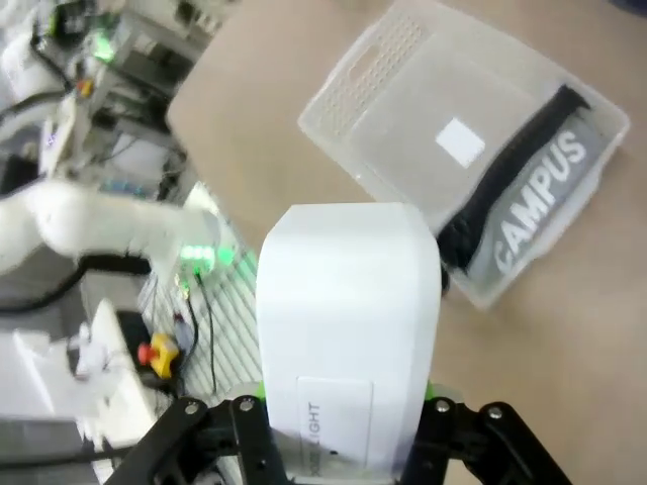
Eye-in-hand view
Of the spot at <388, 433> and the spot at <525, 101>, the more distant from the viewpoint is the spot at <525, 101>.
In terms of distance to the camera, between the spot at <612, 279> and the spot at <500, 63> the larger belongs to the spot at <500, 63>.
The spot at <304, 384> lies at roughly 9 cm from the camera.
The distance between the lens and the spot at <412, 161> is 39 cm.
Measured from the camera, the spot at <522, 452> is 8 cm away.
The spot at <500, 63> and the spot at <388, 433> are 37 cm apart.
